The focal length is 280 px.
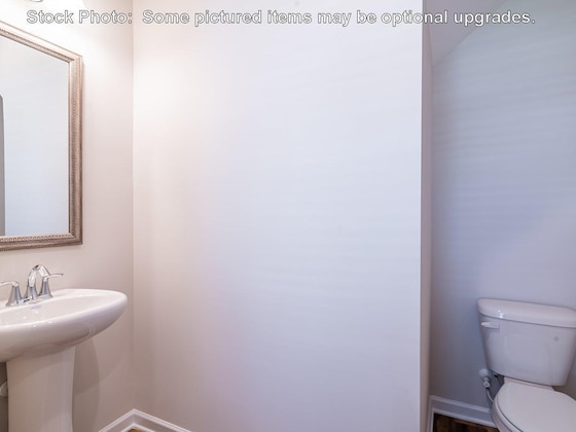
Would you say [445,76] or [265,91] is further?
[445,76]

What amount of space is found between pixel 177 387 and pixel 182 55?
5.87ft

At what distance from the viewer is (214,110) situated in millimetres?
1422

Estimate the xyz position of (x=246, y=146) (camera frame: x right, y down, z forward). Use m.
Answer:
(-0.19, -0.33, 1.33)

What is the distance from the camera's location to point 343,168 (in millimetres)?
1121

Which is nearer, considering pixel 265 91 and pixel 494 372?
pixel 265 91

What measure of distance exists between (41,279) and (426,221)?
1742 mm

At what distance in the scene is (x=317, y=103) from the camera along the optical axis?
1.17m

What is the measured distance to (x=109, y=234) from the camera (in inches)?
61.6

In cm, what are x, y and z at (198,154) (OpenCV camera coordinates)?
(-46, -32, 147)

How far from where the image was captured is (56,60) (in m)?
1.34

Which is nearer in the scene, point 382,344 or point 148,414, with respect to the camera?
point 382,344

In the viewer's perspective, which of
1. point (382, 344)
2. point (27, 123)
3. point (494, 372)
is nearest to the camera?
point (382, 344)

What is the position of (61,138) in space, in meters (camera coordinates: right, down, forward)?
(-1.07, -0.37, 1.35)

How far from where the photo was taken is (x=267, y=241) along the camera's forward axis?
1.28 m

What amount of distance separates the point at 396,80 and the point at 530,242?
1.25m

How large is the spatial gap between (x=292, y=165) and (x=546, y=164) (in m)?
1.42

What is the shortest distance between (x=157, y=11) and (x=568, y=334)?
2713 millimetres

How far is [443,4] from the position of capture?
1.28 meters

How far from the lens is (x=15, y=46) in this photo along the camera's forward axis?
1.23 m

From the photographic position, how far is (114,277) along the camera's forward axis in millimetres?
1589

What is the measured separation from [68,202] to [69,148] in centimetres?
26

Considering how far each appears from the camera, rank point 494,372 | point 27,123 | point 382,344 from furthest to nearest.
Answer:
point 494,372, point 27,123, point 382,344
